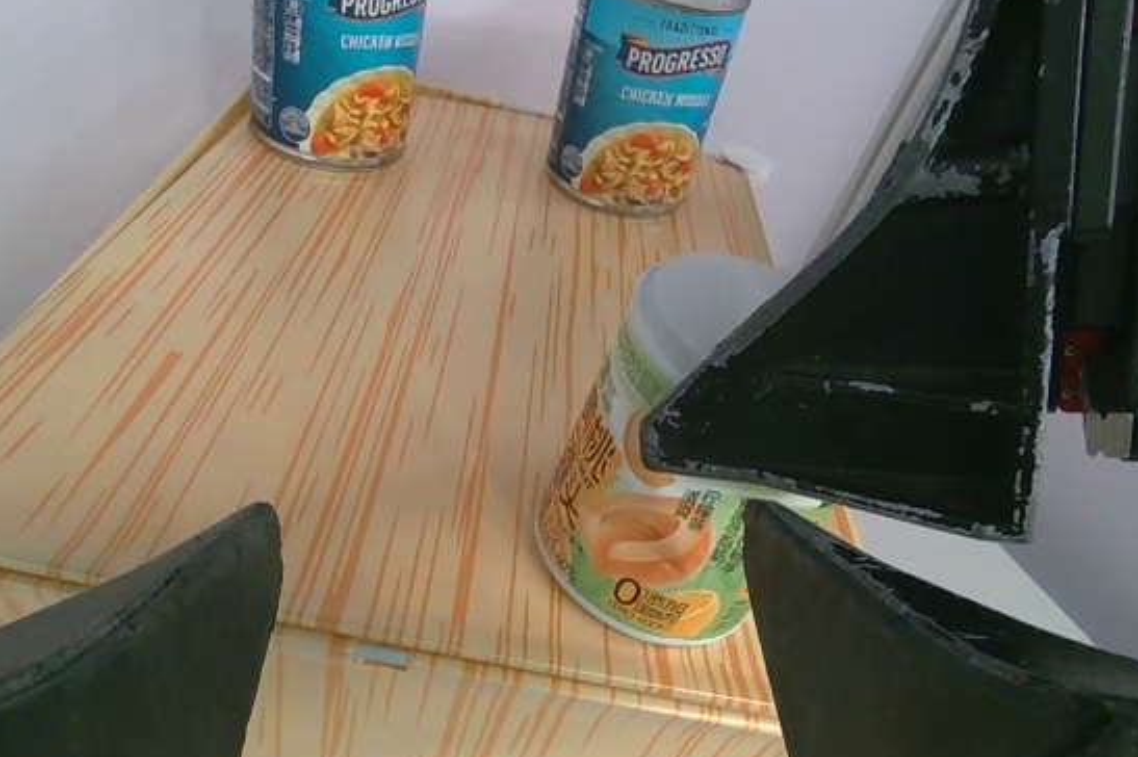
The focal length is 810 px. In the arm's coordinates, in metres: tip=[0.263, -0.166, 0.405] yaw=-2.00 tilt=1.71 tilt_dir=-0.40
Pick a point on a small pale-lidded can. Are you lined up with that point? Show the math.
Small pale-lidded can: at (637, 541)
Going straight down, the gripper lands at: (441, 729)
Error right in the image ≈ 0.044 m
Error up in the image ≈ 0.040 m
Image right, in the arm's axes = (cos(yaw), sin(yaw)) = (cos(-2.00), sin(-2.00)) = (-0.416, -0.909)
Image up, in the arm's axes = (-sin(yaw), cos(yaw)) = (0.909, -0.416)
Move = error right × image right + error up × image up = 0.044 × (-0.416, -0.909) + 0.040 × (0.909, -0.416) = (0.018, -0.057) m
New position = tip + move = (0.263, -0.166) + (0.018, -0.057) = (0.281, -0.223) m
Distance to move = √(0.018² + (-0.057)²) = 0.060 m
Lined up (within 0.02 m)? 0.060 ≥ 0.02, so no
